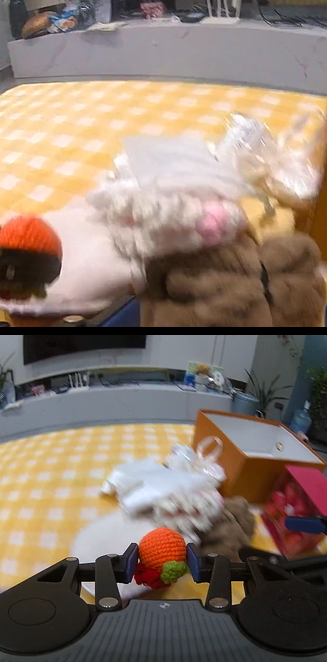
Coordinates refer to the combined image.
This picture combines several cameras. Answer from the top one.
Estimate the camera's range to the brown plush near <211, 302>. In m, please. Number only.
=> 0.209
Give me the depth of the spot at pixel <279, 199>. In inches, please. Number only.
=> 11.8
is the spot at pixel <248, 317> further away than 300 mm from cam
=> No
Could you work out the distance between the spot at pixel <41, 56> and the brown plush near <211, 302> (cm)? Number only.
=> 249.4
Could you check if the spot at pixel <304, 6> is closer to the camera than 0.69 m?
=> No
